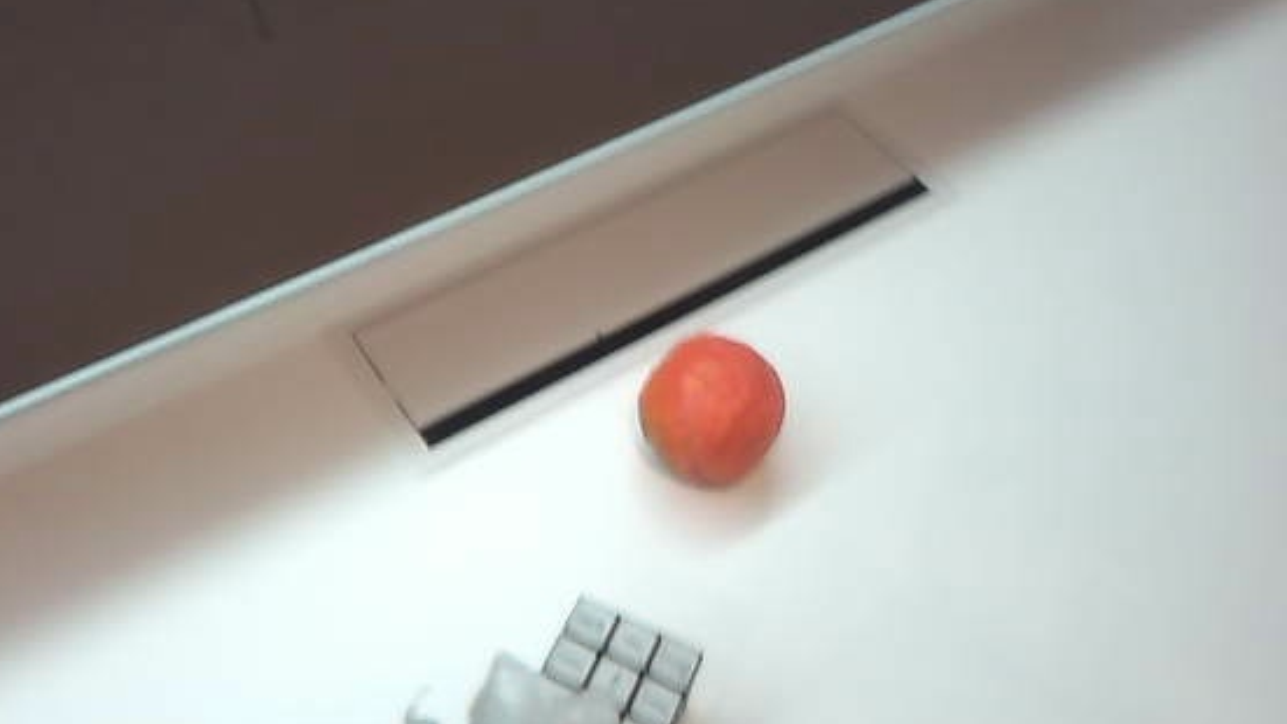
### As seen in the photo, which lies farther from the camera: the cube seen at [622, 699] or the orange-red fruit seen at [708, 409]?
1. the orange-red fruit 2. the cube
1. the orange-red fruit

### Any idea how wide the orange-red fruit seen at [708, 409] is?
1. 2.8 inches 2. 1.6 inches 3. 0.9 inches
1. 2.8 inches

